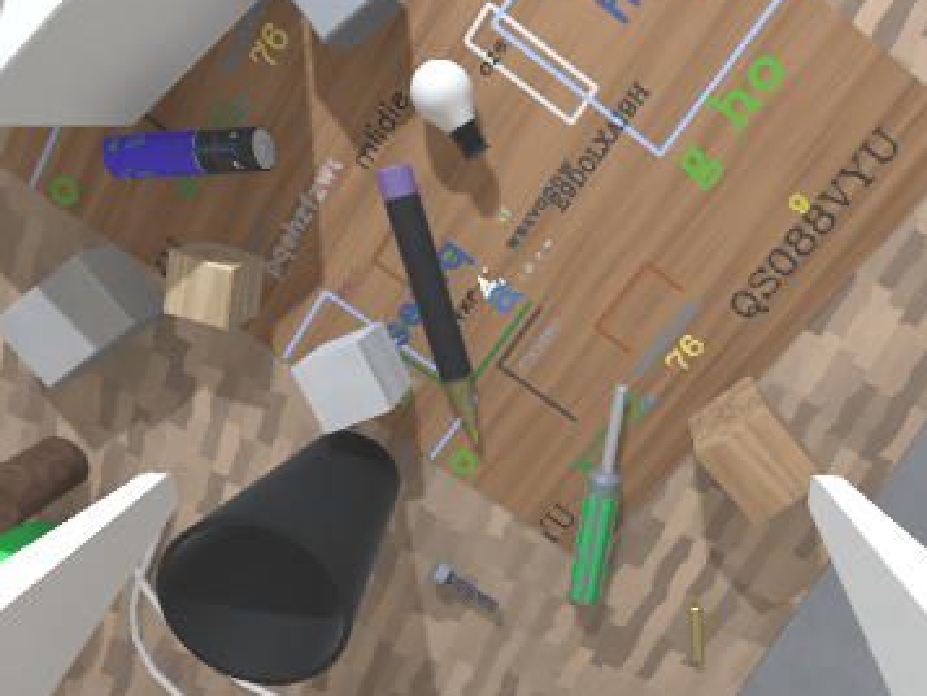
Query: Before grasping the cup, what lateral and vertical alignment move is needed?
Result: Left: 4.5 inches, down: 5.8 inches.
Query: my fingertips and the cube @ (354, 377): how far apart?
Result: 7.3 inches.
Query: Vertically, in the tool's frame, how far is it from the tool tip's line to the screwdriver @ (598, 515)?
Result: Down: 5.2 inches.
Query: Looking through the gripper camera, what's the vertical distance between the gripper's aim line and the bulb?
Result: Up: 1.9 inches.
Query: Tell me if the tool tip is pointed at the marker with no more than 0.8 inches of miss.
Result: No.
